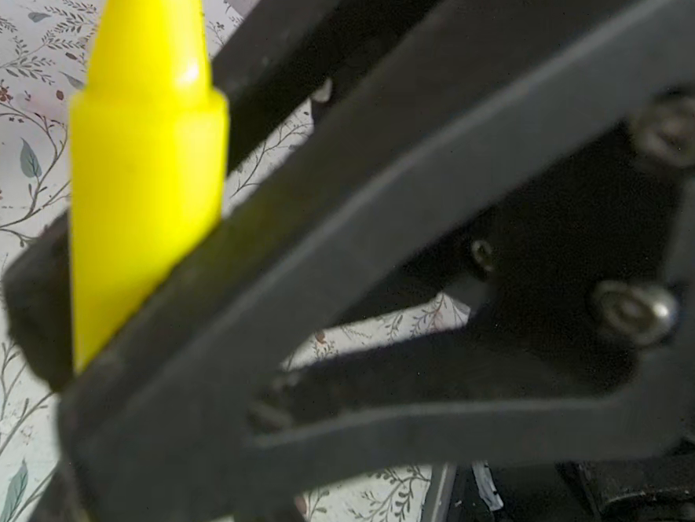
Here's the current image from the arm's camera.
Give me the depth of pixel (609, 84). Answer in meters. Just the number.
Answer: 0.051
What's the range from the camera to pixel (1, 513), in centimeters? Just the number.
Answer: 23.2
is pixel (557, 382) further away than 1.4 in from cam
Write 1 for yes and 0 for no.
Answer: 1
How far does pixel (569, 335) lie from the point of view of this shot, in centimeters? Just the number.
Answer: 8.0
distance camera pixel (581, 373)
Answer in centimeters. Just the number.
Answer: 7.9
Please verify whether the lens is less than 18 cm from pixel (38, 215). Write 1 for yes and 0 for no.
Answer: 0
